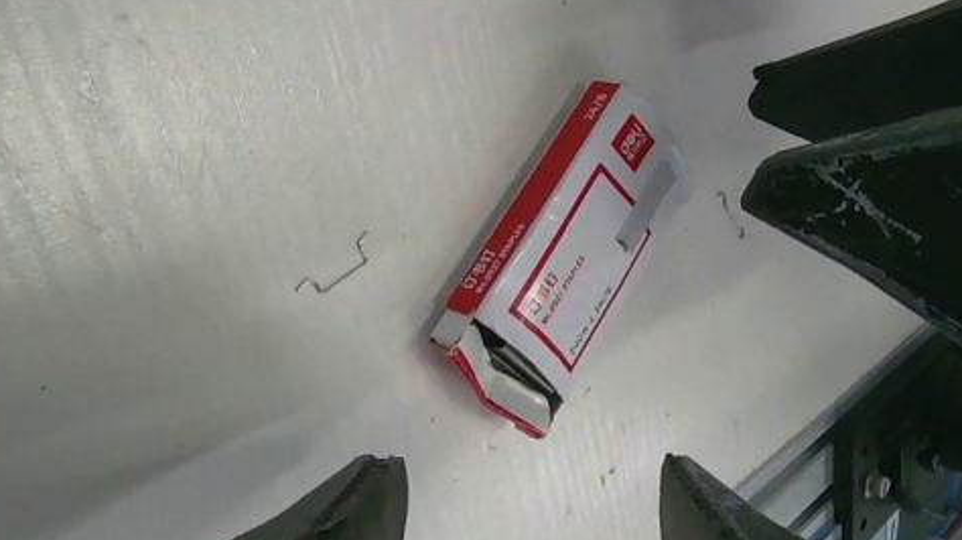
physical length of the box at (532, 303) ... 3.1in
